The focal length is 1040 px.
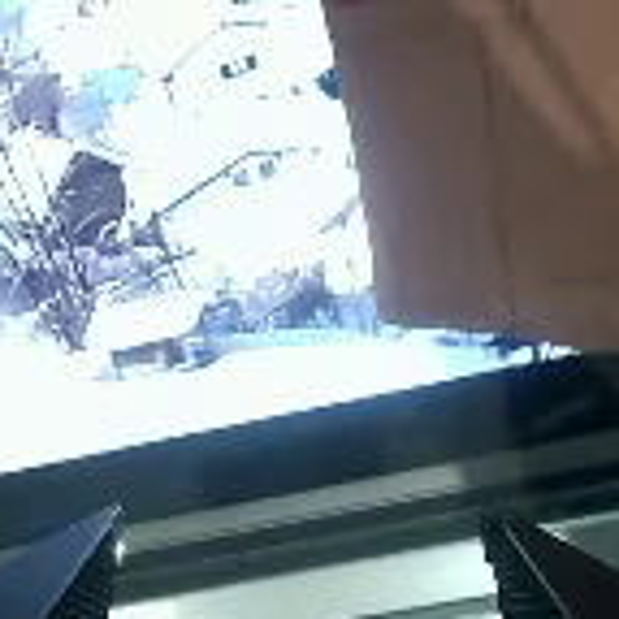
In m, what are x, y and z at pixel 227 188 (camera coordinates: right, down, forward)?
(-0.028, -0.041, 0.353)

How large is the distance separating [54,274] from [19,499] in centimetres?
9.8

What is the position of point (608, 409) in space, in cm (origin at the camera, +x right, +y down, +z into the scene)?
(10.4, 3.5, 36.6)

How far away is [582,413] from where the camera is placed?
36.8 centimetres

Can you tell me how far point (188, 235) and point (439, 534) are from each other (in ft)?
0.480

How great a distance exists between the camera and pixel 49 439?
0.397 m

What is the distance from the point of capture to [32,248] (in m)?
0.369

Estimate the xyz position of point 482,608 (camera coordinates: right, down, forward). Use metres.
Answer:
(0.067, 0.115, 0.398)

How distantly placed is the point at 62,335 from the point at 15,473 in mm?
65

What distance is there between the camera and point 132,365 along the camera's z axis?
38.1cm

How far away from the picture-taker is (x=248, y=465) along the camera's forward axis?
39.1cm

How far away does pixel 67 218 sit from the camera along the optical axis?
36.4 cm

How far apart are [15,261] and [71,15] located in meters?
0.089

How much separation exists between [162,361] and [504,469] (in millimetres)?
131

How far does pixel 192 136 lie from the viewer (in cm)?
34.9

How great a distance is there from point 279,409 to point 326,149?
0.319ft

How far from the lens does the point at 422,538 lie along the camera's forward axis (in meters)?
0.393

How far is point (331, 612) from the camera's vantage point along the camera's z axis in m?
0.408
